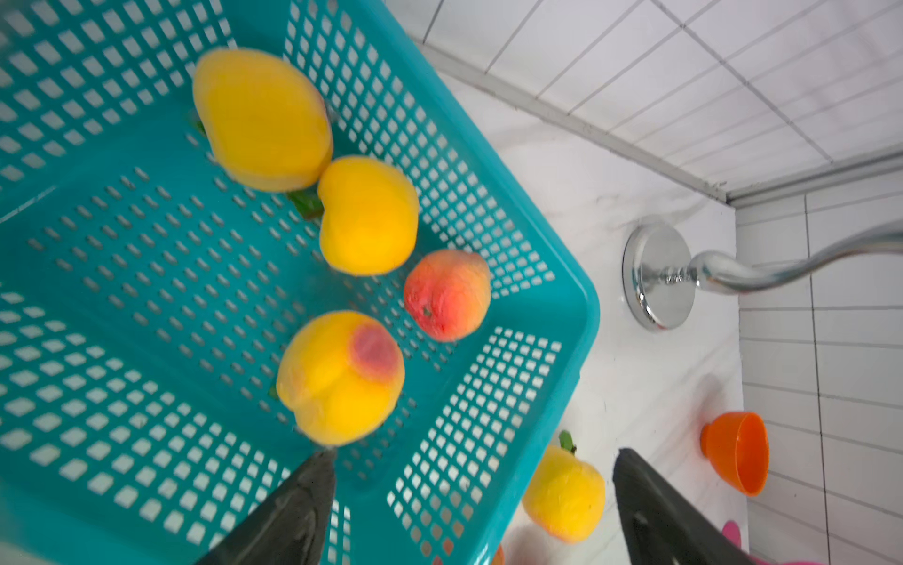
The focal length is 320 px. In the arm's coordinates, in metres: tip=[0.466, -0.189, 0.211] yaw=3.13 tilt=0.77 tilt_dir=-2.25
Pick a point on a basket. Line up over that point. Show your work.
Basket: pixel (146, 273)
Where the gripper would land: (368, 392)
Offset right in the picture ≈ -0.124 m
Offset up in the picture ≈ 0.071 m
Picture right, in the arm's axes = (cos(yaw), sin(yaw)) = (cos(3.13), sin(3.13)) = (-1.000, 0.012)
Picture up, in the arm's axes = (-sin(yaw), cos(yaw)) = (-0.012, -1.000)
Move = offset right × picture right + offset up × picture up = -0.124 × (-1.000, 0.012) + 0.071 × (-0.012, -1.000) = (0.123, -0.072) m
Goal = tip + move = (0.466, -0.189) + (0.123, -0.072) = (0.589, -0.261) m
Length of the move = √(0.123² + (-0.072)²) = 0.143 m
Already lined up (within 0.02 m)? 0.143 ≥ 0.02, so no
